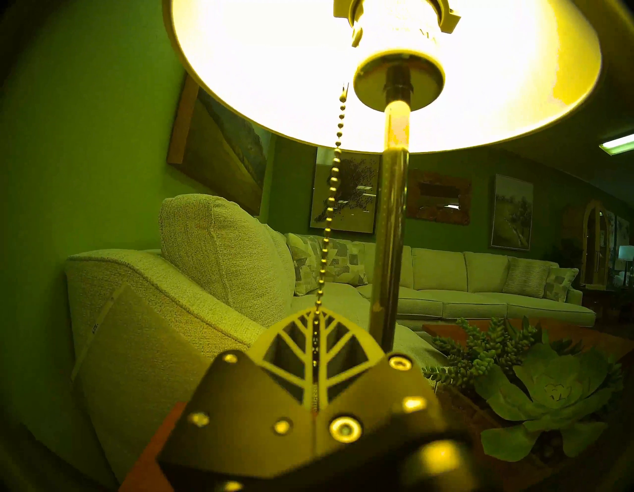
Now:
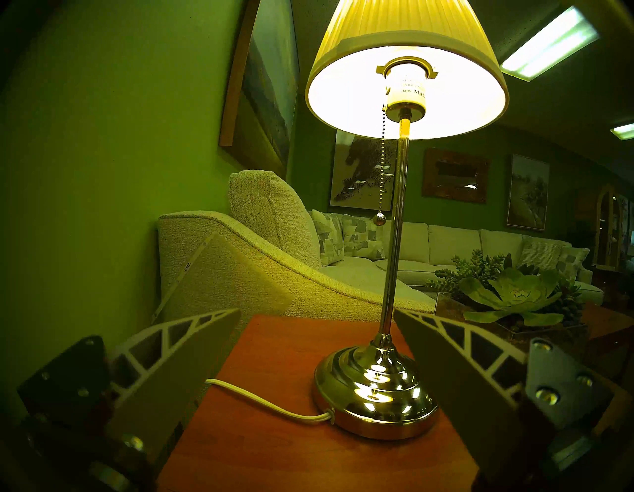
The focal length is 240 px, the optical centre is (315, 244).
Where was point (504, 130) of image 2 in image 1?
[487, 150]
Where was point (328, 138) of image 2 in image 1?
[308, 157]
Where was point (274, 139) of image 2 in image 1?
[246, 157]
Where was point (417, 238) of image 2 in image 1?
hidden
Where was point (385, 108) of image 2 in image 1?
[354, 75]
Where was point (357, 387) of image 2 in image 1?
out of view
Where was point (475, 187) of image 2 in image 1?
[458, 207]
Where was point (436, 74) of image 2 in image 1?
[455, 20]
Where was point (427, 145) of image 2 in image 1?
[409, 166]
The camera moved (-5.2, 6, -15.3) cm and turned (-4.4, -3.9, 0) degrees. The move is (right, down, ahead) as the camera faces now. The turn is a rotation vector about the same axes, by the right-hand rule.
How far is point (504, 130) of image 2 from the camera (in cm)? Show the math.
Same point in image 1: (487, 150)
Lens distortion: too large to triangulate
Estimated depth: about 285.1 cm
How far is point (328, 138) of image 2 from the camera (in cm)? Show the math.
Same point in image 1: (308, 157)
Lens distortion: small
With the camera's turn undone = (308, 157) rotated by (4.4, 3.9, 0) degrees = (324, 135)
Parallax in x = 324 - 328 = -4 px, too small to triangulate
Estimated depth: about 279.3 cm
